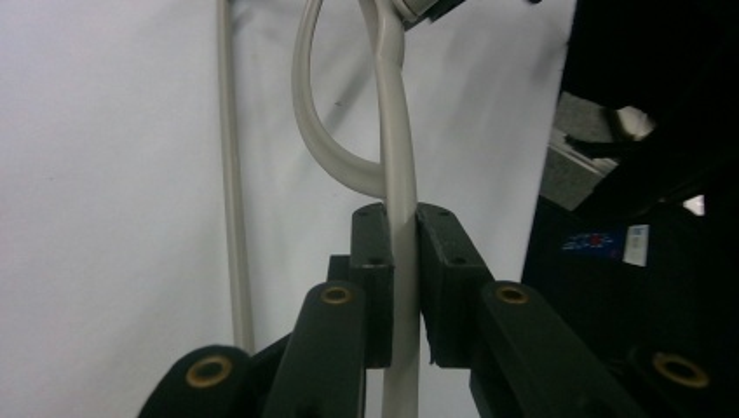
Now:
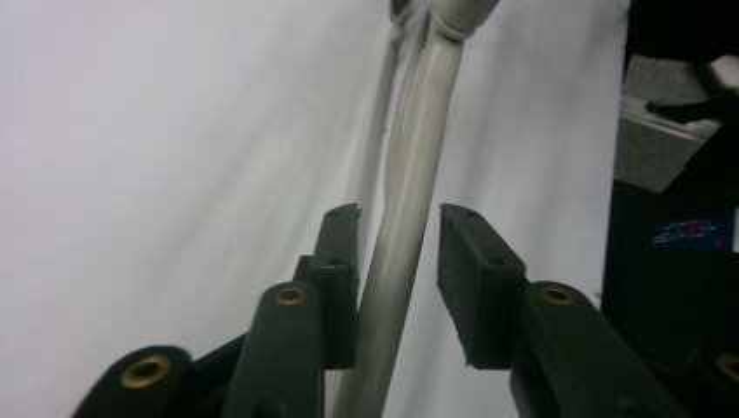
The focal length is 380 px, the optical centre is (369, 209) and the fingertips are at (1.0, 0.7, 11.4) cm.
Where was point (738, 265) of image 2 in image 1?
[628, 273]
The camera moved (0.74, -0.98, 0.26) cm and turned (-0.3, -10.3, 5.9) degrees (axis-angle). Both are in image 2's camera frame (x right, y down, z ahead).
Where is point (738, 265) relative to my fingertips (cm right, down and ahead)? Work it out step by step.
Same point in image 1: (628, 273)
Lens distortion: small
Corrected for the turn = (628, 273) rotated by (0.3, 10.3, -5.9) degrees = (750, 246)
Disparity in y = 246 - 265 = -19 px
Pixels from centre = 246 - 209 = 37 px
Depth = (focal length * move down - pixels from centre * move ahead) / disparity = (380 * (-0.98) - 37 * 0.26) / (-19) = (-372.4 - 9.62) / (-19) = -382.02 / (-19) = 20.1 cm
Right of the camera ≈ 19.7 cm
Down from the camera ≈ 3.0 cm
Offset = (right, down, depth) - fingertips = (19.7, 3.0, 20.1) - (1.0, 0.7, 11.4) = (18.7, 2.3, 8.7) cm
Is that point where the fingertips would close? no
